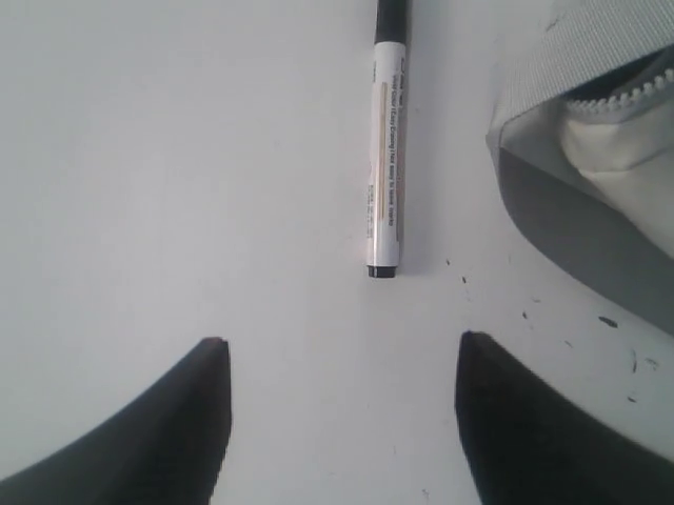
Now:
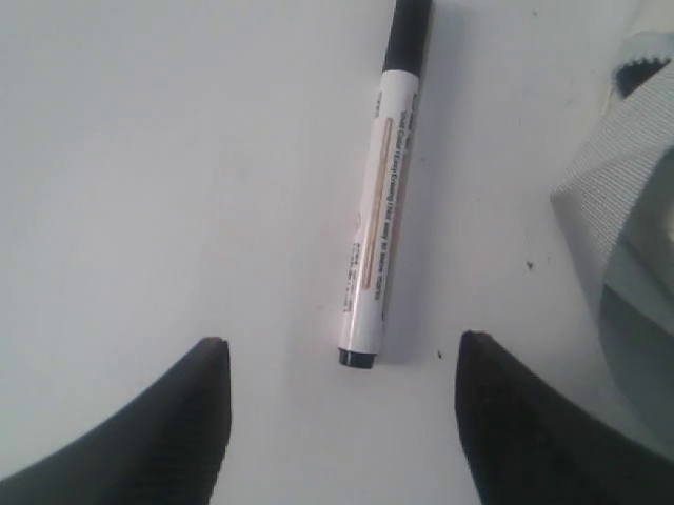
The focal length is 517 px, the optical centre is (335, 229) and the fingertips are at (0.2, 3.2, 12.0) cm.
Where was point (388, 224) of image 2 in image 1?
[392, 167]
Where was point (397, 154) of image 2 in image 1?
[393, 110]
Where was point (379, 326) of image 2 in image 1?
[396, 245]
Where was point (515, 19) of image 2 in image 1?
out of view
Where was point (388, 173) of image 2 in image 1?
[387, 126]
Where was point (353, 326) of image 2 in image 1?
[375, 248]
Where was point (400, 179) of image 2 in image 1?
[398, 129]
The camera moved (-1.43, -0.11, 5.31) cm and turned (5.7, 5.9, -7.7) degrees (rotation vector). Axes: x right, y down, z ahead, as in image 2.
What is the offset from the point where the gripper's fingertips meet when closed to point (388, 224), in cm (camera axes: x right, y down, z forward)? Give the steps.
Same point in image 1: (392, 167)
Lens distortion: small
Without the rotation = (392, 167) rotated by (-5.7, -5.9, 7.7) degrees = (343, 223)
Parallax in x = 343 - 388 = -45 px
Pixels from centre = 343 - 335 = 8 px
Depth = (focal length × move right - pixels from centre × move ahead) / parallax = (517 × (-1.43) - 8 × 5.31) / (-45) = (-739.31 - 42.48) / (-45) = -781.79 / (-45) = 17.4 cm
Right of the camera = (x - centre x) × depth / focal length = (388 - 335) × 17.4 / 517 = 1.8 cm
Down from the camera = (y - centre y) × depth / focal length = (224 - 229) × 17.4 / 517 = -0.2 cm
Offset = (right, down, depth) - fingertips = (1.8, -0.2, 17.4) - (0.2, 3.2, 12.0) = (1.6, -3.4, 5.4) cm
Between the fingers? no
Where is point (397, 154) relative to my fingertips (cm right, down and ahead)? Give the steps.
Same point in image 1: (393, 110)
Lens distortion: small
Without the rotation = (393, 110) rotated by (-5.7, -5.9, 7.7) degrees = (351, 169)
Parallax in x = 351 - 397 = -46 px
Pixels from centre = 351 - 335 = 16 px
Depth = (focal length × move right - pixels from centre × move ahead) / parallax = (517 × (-1.43) - 16 × 5.31) / (-46) = (-739.31 - 84.96) / (-46) = -824.27 / (-46) = 17.9 cm
Right of the camera = (x - centre x) × depth / focal length = (397 - 335) × 17.9 / 517 = 2.1 cm
Down from the camera = (y - centre y) × depth / focal length = (154 - 229) × 17.9 / 517 = -2.6 cm
Offset = (right, down, depth) - fingertips = (2.1, -2.6, 17.9) - (0.2, 3.2, 12.0) = (1.9, -5.8, 5.9) cm
Between the fingers? no
